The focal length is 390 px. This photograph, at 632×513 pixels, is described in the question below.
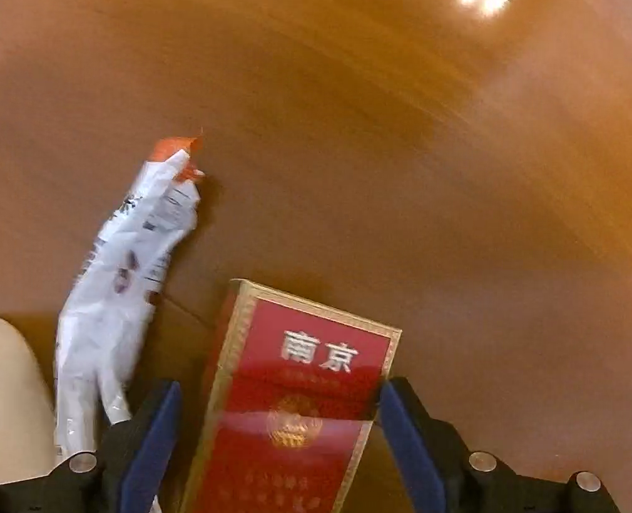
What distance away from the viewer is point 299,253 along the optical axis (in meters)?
0.12

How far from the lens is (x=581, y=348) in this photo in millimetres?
128

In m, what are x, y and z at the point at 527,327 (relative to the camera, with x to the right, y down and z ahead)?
(0.078, 0.024, 0.126)

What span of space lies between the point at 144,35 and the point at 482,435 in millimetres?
198

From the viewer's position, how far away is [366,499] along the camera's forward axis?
0.373ft

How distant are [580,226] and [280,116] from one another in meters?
0.13

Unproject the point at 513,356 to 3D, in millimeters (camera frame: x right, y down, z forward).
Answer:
(72, 34, 123)

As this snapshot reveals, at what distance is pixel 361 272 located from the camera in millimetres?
121

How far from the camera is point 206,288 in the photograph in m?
0.11

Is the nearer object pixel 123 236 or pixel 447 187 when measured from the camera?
pixel 123 236

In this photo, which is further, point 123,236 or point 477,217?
point 477,217

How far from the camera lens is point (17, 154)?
112mm

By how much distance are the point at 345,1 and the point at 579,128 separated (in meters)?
0.12

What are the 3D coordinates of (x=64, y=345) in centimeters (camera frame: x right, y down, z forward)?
(-7.3, 2.5, 9.4)

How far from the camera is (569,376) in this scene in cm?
12.5

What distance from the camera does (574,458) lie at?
0.398 ft

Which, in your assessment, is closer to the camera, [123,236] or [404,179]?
[123,236]

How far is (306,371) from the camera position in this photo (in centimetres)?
10.2

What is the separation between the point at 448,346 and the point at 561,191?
0.09m

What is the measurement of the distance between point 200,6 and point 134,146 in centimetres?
6.9

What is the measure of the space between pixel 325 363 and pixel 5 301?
0.367ft
